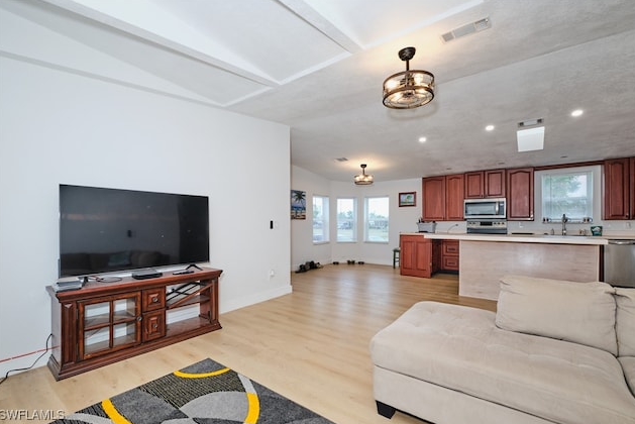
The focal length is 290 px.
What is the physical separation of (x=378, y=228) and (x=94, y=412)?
7598 millimetres

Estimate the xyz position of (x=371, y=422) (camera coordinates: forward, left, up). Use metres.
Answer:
(1.85, -0.34, -1.33)

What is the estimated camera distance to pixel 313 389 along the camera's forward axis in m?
2.22

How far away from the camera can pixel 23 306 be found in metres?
2.57

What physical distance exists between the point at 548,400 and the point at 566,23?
2588 mm

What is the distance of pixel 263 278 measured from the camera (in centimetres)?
459

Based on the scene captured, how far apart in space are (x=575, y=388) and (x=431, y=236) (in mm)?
3861

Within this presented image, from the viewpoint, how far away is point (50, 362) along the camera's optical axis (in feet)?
8.45

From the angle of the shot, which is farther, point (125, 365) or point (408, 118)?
point (408, 118)

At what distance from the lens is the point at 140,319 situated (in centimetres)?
281

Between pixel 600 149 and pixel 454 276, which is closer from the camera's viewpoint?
pixel 600 149

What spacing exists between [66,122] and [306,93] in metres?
2.44

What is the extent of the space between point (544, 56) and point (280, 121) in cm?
330

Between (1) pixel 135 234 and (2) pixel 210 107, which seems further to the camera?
(2) pixel 210 107

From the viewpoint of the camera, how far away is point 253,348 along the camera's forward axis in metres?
2.91

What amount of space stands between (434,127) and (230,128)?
3.11 meters

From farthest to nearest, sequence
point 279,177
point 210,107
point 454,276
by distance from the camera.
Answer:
point 454,276 → point 279,177 → point 210,107

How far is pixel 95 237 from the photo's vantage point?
2755 mm

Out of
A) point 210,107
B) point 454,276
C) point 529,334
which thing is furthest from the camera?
point 454,276

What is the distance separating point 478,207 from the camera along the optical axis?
6996mm

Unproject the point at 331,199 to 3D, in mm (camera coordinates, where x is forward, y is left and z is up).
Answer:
(8717, -424, 377)

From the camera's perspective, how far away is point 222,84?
11.1ft

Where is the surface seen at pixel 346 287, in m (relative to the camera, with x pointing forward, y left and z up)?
(5.58, -0.56, -1.43)
